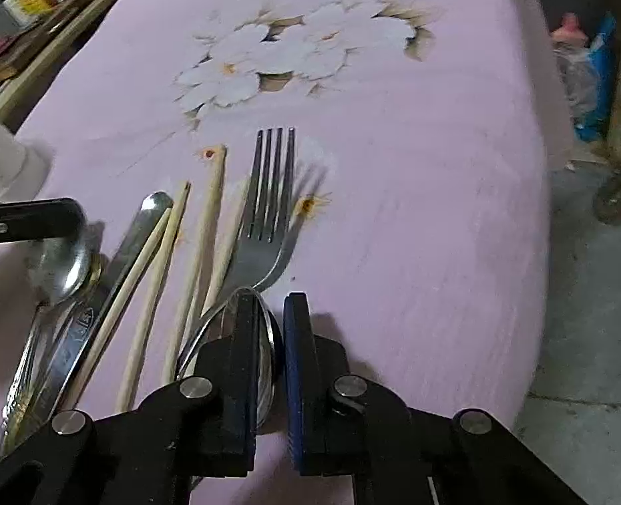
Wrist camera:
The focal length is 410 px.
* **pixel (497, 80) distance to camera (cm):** 18
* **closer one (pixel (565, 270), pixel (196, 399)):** pixel (196, 399)
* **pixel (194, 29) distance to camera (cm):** 33
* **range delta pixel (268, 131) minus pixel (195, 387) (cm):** 13
